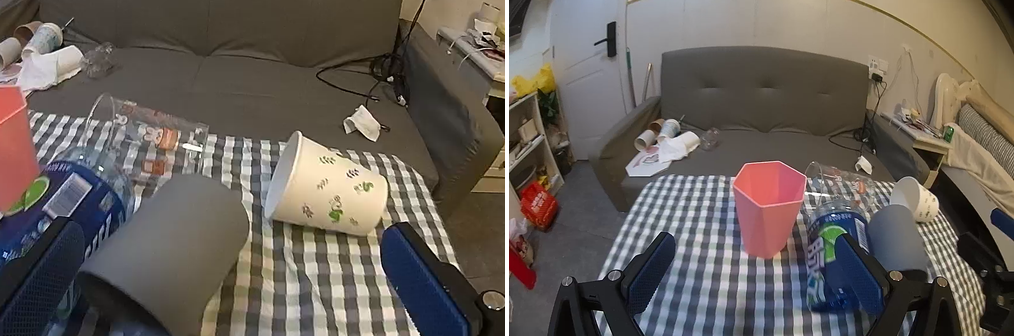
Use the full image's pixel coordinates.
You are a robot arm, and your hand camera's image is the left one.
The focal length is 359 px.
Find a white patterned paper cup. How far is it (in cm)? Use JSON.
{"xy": [327, 190], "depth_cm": 24.3}
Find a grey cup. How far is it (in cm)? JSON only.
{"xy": [171, 253], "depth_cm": 17.5}
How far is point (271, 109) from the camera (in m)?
0.832
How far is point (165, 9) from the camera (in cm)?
101.9
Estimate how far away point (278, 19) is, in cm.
100.8
